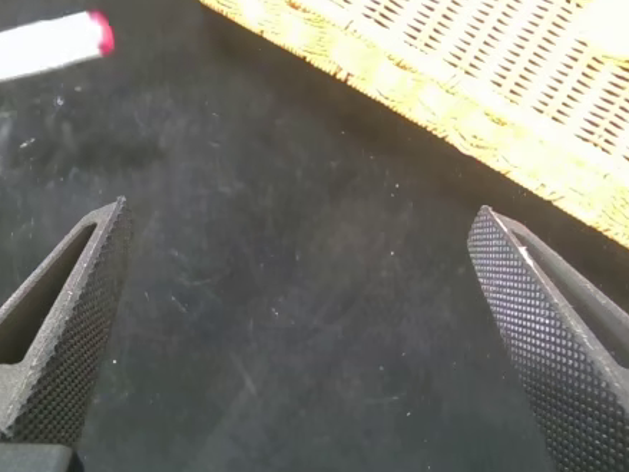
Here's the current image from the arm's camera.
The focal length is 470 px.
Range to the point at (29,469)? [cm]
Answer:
Looking through the camera, the point at (29,469) is about 5.9 cm away.
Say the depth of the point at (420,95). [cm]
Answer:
Relative to the camera, the point at (420,95) sits at a depth of 25.0 cm.
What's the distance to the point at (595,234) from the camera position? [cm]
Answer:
The point at (595,234) sits 27.6 cm from the camera.
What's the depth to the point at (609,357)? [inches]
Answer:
Measured from the camera, the point at (609,357) is 3.4 in away.
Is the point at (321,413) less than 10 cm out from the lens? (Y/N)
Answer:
N
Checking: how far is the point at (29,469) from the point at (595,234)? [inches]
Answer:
Straight-line distance, the point at (29,469) to the point at (595,234): 11.6 in.
